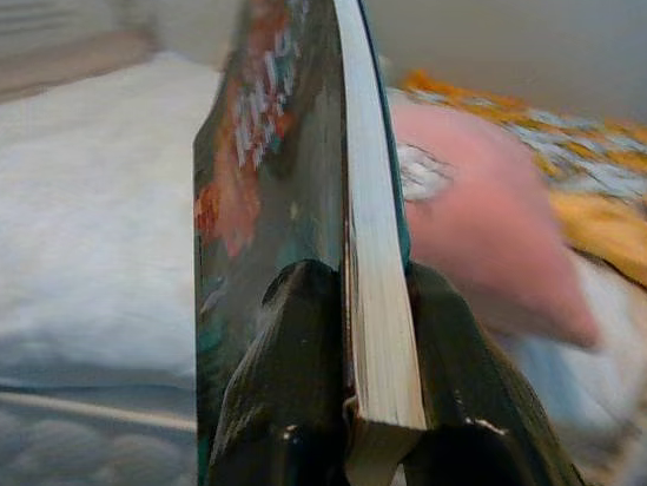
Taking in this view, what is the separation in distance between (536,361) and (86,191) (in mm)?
515

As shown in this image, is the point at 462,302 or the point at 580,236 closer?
the point at 462,302

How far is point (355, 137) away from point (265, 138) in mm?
76

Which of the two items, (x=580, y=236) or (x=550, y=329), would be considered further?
(x=580, y=236)

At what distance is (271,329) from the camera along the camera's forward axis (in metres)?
0.07

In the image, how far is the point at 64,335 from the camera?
0.40 meters

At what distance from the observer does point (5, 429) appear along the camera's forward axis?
40.6 centimetres

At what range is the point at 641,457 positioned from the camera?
0.41 metres

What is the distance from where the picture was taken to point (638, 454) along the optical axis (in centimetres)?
41.2

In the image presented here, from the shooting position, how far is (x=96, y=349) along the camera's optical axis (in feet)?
1.31

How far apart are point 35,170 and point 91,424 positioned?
13.46 inches

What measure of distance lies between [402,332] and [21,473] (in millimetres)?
487

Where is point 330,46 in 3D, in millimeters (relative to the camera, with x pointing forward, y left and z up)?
(110, -2, 45)

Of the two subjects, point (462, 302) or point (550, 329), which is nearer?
point (462, 302)

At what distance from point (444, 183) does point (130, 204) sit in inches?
13.97

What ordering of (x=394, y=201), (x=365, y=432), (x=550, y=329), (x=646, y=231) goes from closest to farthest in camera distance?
(x=365, y=432), (x=394, y=201), (x=550, y=329), (x=646, y=231)

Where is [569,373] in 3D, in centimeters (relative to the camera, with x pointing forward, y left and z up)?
(43.7, -22.3, -11.8)

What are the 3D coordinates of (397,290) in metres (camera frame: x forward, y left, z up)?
(0.074, -0.011, -0.007)

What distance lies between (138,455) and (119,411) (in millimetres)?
44

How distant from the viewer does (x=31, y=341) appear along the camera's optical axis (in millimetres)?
398

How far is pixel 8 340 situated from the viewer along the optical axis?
396 mm

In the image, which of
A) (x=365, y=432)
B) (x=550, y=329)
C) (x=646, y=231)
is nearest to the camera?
(x=365, y=432)

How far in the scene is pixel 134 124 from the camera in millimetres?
810
